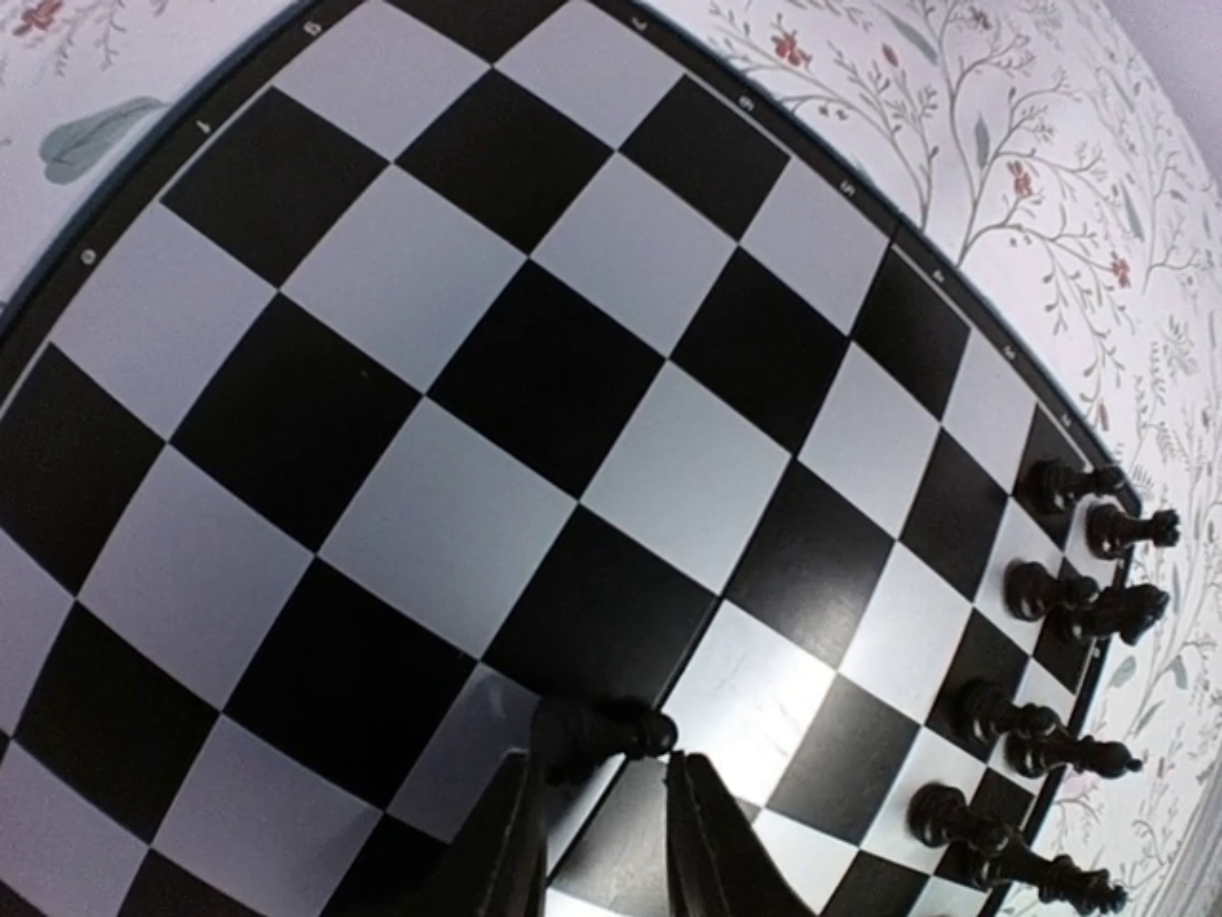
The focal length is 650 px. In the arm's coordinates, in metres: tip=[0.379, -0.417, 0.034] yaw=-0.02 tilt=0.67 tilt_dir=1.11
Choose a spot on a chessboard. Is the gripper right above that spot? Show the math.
Chessboard: at (482, 371)
Where the gripper would land: (593, 764)
Offset right in the picture ≈ -0.018 m
Offset up in the picture ≈ 0.067 m
Picture right, in the arm's axes = (cos(yaw), sin(yaw)) = (cos(-0.02), sin(-0.02)) = (1.000, -0.020)
Picture up, in the arm's axes = (-sin(yaw), cos(yaw)) = (0.020, 1.000)
Move = offset right × picture right + offset up × picture up = -0.018 × (1.000, -0.020) + 0.067 × (0.020, 1.000) = (-0.017, 0.067) m
New position = tip + move = (0.379, -0.417) + (-0.017, 0.067) = (0.362, -0.350) m
Distance to move = √((-0.017)² + 0.067²) = 0.069 m
Lined up (within 0.02 m)? 0.069 ≥ 0.02, so no
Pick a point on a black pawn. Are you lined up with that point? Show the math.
Black pawn: at (944, 820)
Where the gripper would land: (593, 764)
Offset right in the picture ≈ 0.084 m
Offset up in the picture ≈ -0.029 m
Picture right, in the arm's axes = (cos(yaw), sin(yaw)) = (cos(-0.02), sin(-0.02)) = (1.000, -0.020)
Picture up, in the arm's axes = (-sin(yaw), cos(yaw)) = (0.020, 1.000)
Move = offset right × picture right + offset up × picture up = 0.084 × (1.000, -0.020) + (-0.029) × (0.020, 1.000) = (0.083, -0.031) m
New position = tip + move = (0.379, -0.417) + (0.083, -0.031) = (0.462, -0.448) m
Distance to move = √(0.083² + (-0.031)²) = 0.089 m
Lined up (within 0.02 m)? 0.089 ≥ 0.02, so no
